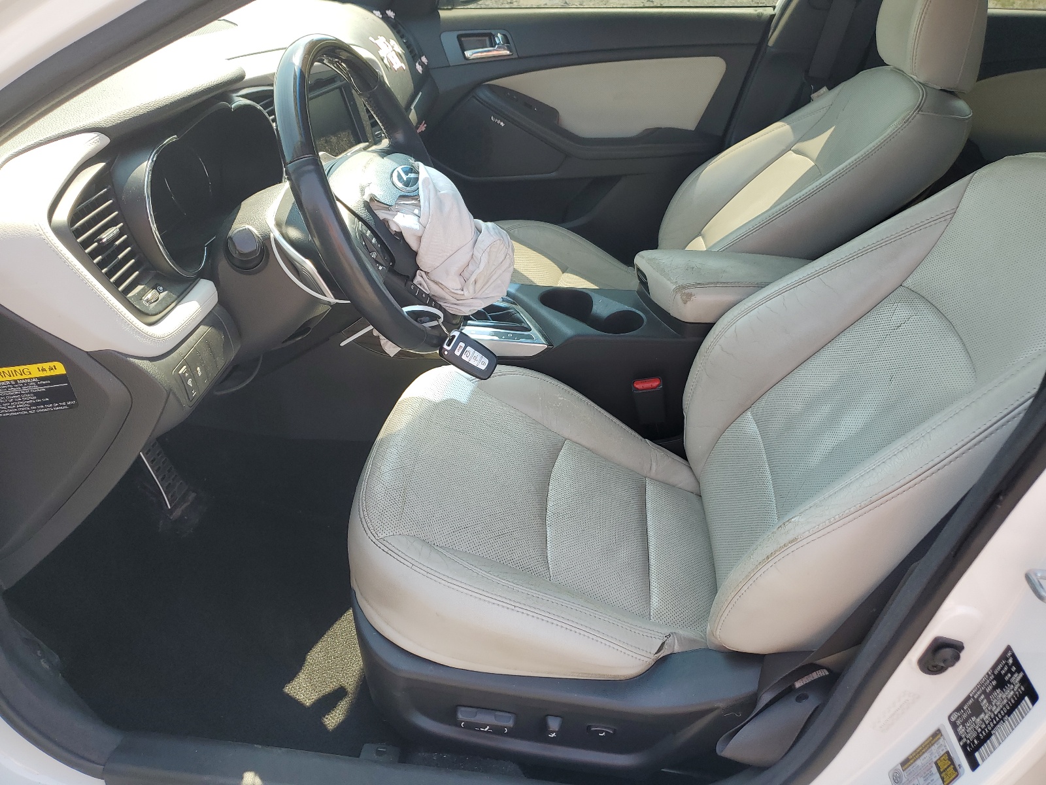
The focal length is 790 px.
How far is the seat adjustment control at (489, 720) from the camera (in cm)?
96.9
